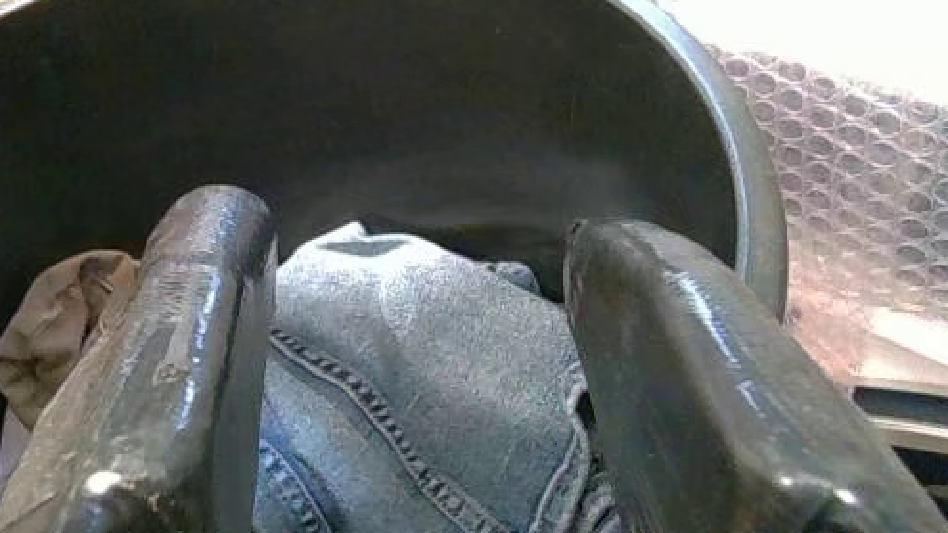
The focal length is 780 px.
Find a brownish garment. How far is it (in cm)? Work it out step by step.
Pixel: (77, 298)
Endpoints: (2, 393), (114, 251)
Apparent size = √((114 − 2)² + (393 − 251)²) = 181 px
Physical size ≈ 7.5 cm
Distance from the camera = focal length × physical size ÷ apparent size = 780 × 7.5 ÷ 181 = 32.3 cm
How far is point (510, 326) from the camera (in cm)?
32.8
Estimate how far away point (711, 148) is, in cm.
19.4
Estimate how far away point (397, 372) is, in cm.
34.5
